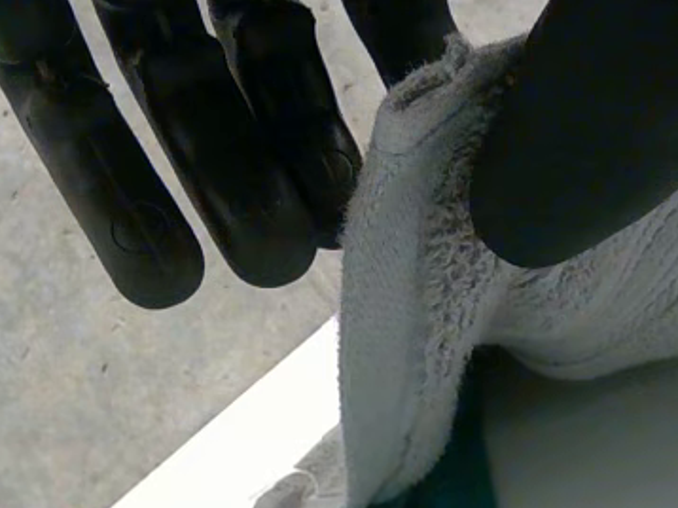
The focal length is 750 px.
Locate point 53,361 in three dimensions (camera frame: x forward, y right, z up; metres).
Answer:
(0.638, -0.244, -0.092)

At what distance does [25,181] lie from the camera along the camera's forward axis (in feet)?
2.081

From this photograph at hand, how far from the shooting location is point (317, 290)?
72.6cm

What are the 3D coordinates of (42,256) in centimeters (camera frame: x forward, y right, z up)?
(63.7, -25.2, -0.3)

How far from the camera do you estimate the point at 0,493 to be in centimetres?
62.0

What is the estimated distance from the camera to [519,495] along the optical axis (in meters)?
0.299

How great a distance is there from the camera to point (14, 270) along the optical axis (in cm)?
62.9

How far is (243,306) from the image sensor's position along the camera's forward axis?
2.291 feet

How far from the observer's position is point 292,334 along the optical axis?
2.342 feet

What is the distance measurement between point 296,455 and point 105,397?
250mm

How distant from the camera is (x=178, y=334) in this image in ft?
2.219

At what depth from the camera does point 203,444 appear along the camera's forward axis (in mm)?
632

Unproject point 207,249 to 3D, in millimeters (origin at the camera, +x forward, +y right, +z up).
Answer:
(688, -120, 4)

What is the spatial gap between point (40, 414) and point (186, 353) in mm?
133
